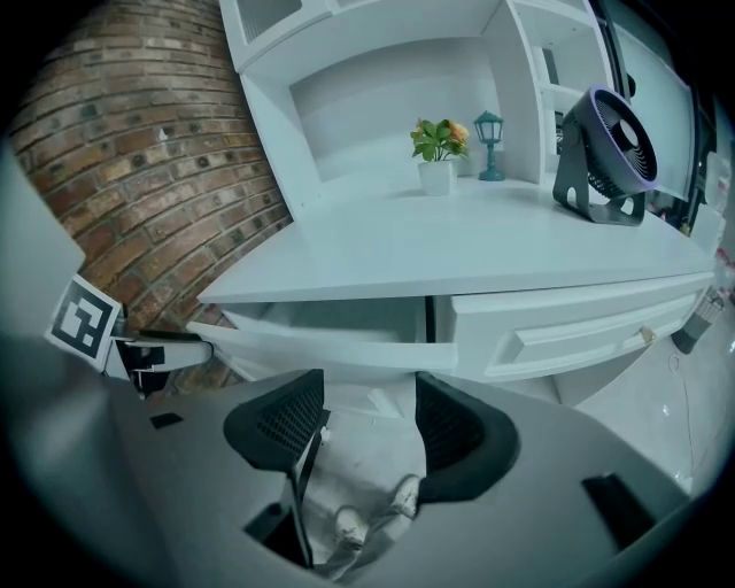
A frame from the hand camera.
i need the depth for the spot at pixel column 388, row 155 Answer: 57.9 centimeters.
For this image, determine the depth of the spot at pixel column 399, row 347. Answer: 10.1 centimeters.
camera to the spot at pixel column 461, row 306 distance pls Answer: 11.7 centimeters.
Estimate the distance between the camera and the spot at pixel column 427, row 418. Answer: 7.2 centimeters.
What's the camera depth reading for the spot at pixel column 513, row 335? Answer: 12.6 centimeters.
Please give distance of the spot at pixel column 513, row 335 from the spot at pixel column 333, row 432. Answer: 81.6 centimeters.
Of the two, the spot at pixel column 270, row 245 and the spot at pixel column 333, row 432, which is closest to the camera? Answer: The spot at pixel column 270, row 245.
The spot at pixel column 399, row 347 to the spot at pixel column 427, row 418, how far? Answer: 4.2 centimeters.
